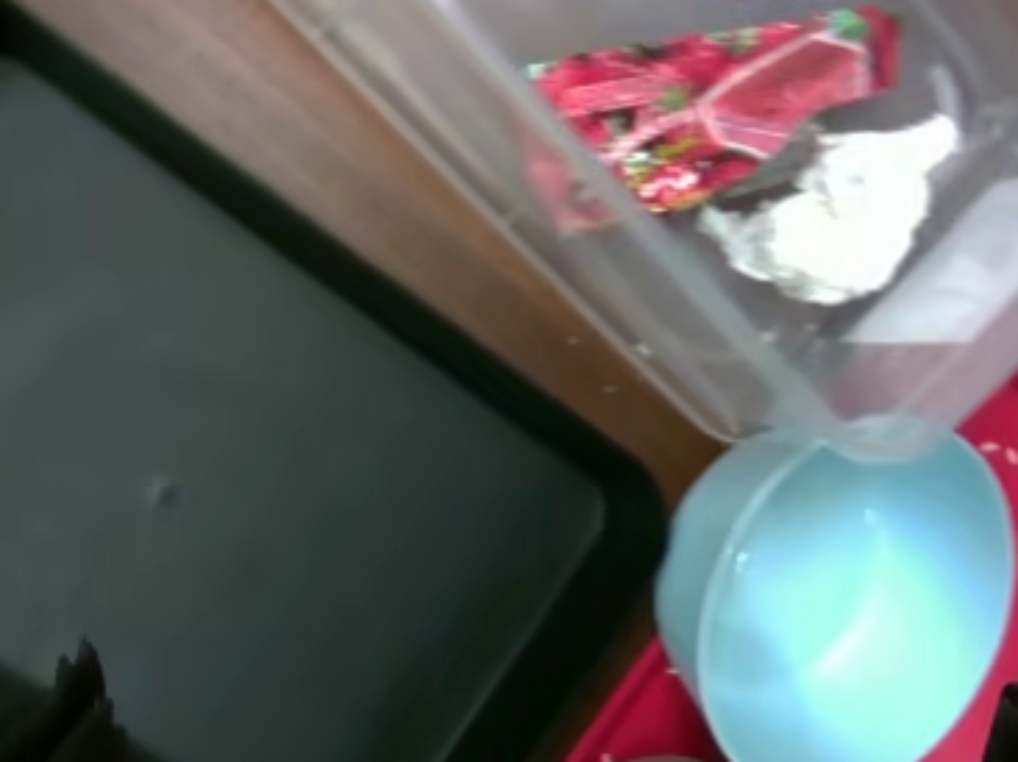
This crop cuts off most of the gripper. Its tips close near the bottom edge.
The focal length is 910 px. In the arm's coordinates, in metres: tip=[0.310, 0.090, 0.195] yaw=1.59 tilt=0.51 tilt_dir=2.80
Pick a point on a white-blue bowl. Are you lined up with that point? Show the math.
White-blue bowl: at (841, 563)
Where the gripper would land: (428, 525)
Offset right in the image ≈ 0.147 m
Offset up in the image ≈ -0.015 m
Image right, in the arm's axes = (cos(yaw), sin(yaw)) = (cos(1.59), sin(1.59)) = (-0.019, 1.000)
Image up, in the arm's axes = (-sin(yaw), cos(yaw)) = (-1.000, -0.019)
Move = offset right * image right + offset up * image up = 0.147 * (-0.019, 1.000) + (-0.015) * (-1.000, -0.019) = (0.012, 0.147) m
Goal = tip + move = (0.310, 0.090) + (0.012, 0.147) = (0.322, 0.237) m
Distance to move = sqrt(0.012^2 + 0.147^2) = 0.147 m
Lined up (within 0.02 m)? 0.147 >= 0.02, so no
